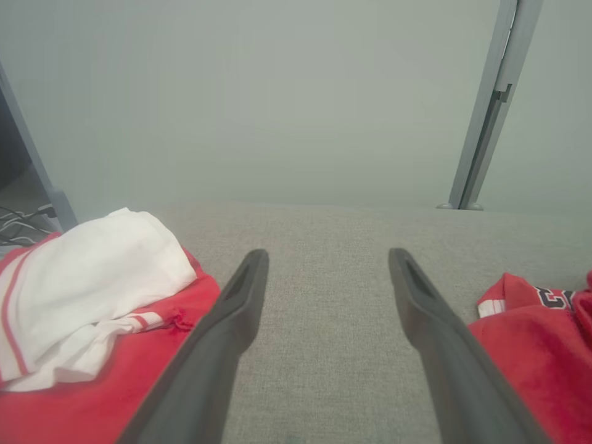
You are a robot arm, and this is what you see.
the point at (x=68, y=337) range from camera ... 20.2 cm.
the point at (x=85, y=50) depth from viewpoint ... 62.5 cm.
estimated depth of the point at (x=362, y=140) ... 64.0 cm.
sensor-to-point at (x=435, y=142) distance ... 62.1 cm.
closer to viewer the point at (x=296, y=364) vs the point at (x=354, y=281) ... The point at (x=296, y=364).
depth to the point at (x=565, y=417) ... 14.3 cm.
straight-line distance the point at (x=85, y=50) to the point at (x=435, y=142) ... 71.4 cm.
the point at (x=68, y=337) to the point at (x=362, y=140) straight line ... 57.7 cm.
